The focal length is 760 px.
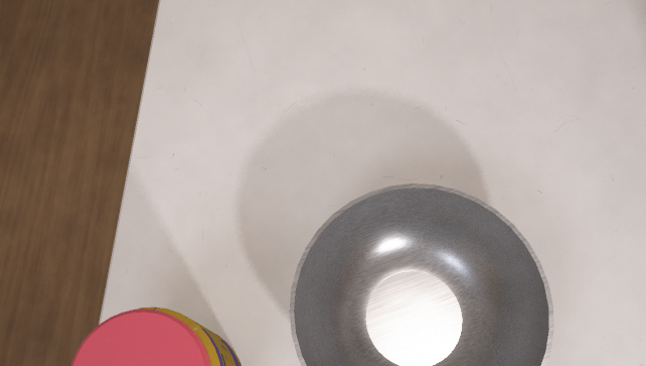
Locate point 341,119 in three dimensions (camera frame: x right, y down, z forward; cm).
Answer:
(1.5, -5.0, 60.2)

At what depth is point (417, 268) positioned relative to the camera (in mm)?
561

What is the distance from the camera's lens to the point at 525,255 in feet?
1.689

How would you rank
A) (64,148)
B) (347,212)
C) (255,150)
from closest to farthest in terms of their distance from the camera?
1. (347,212)
2. (255,150)
3. (64,148)

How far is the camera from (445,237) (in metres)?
0.554

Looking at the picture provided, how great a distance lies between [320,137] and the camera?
0.598 m

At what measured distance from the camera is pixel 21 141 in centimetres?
130.9

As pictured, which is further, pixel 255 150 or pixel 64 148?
pixel 64 148

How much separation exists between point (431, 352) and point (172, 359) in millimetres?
200

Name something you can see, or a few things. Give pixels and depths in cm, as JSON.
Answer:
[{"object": "bowl", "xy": [421, 302], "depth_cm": 55.4}]

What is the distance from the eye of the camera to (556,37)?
2.019 feet

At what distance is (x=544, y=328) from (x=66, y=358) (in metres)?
0.907

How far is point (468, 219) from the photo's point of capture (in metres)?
0.539

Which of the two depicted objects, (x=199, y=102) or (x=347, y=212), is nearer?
(x=347, y=212)

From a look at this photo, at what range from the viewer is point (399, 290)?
0.557m

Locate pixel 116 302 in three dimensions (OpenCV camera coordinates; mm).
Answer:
(-155, 90, 567)

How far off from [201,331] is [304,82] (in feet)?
0.792

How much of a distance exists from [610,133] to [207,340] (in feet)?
1.138
